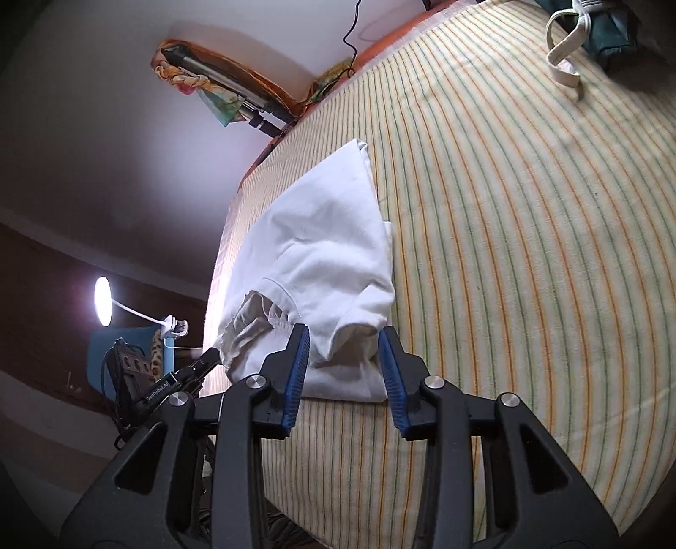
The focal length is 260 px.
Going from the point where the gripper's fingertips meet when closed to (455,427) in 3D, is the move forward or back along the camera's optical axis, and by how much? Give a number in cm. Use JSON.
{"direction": "back", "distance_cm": 7.5}

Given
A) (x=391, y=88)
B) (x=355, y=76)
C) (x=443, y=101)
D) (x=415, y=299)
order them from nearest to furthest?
(x=415, y=299), (x=443, y=101), (x=391, y=88), (x=355, y=76)

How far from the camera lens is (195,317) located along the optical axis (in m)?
1.593

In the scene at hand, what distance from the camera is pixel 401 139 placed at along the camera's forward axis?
202mm

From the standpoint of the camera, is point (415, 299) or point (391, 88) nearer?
point (415, 299)

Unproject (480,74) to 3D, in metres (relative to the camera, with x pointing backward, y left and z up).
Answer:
(-0.149, -0.122, 0.165)

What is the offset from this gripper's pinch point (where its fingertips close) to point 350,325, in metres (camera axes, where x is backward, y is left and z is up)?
(-0.015, -0.007, 0.004)

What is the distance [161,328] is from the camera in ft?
2.321

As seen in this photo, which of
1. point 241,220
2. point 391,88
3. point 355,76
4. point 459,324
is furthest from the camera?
point 241,220

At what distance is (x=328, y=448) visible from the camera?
0.515 ft

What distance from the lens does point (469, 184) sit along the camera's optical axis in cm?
14.2

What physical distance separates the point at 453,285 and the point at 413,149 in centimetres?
11.7

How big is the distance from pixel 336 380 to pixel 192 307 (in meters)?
1.780

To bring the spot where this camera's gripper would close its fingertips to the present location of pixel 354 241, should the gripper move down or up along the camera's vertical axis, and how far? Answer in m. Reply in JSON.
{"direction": "up", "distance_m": 0.055}

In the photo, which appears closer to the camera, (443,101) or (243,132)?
(443,101)

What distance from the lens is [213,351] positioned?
28.0cm

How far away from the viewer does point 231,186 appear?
2.369ft

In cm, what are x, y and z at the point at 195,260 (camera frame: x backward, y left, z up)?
(-122.5, 73.5, 3.9)

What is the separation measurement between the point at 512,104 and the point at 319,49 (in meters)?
0.409

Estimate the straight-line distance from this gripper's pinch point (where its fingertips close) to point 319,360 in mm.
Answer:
47

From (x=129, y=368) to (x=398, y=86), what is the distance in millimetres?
461

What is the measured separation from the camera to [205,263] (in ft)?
4.108

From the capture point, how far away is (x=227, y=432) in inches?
2.16

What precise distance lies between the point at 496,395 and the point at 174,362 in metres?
0.923

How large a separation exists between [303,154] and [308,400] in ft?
1.043

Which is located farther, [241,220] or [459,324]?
[241,220]

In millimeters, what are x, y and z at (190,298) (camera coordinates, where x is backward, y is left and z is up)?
(-1633, 1030, -216)
